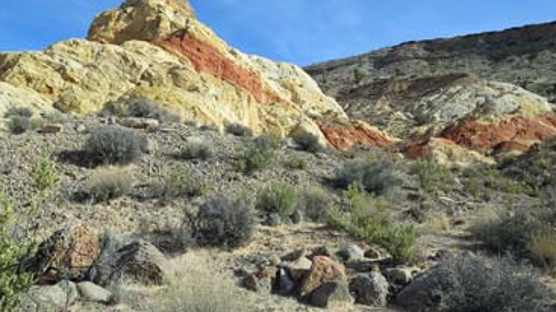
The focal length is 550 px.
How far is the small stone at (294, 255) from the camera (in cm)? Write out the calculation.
Opposite edges: (282, 261), (304, 249)
Actual size: about 34.1 cm
Apparent size = sqrt((304 - 282)^2 + (261 - 249)^2) = 25 px
Depth = focal length * actual size / apparent size = 550 * 34.1 / 25 = 750.2 cm
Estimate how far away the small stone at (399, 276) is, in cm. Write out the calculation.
Opposite edges: (385, 275), (412, 275)
Actual size: about 33.5 cm
Apparent size = 412 - 385 = 27 px
Depth = focal length * actual size / apparent size = 550 * 33.5 / 27 = 682.4 cm
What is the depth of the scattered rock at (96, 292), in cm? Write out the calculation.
Opposite edges: (76, 286), (111, 297)
Actual size: about 39.5 cm
Apparent size = sqrt((111 - 76)^2 + (297 - 286)^2) = 37 px
Depth = focal length * actual size / apparent size = 550 * 39.5 / 37 = 587.2 cm
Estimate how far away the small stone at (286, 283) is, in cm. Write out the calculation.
Opposite edges: (284, 268), (284, 295)
Actual size: about 31.1 cm
Apparent size = 295 - 268 = 27 px
Depth = focal length * actual size / apparent size = 550 * 31.1 / 27 = 633.5 cm
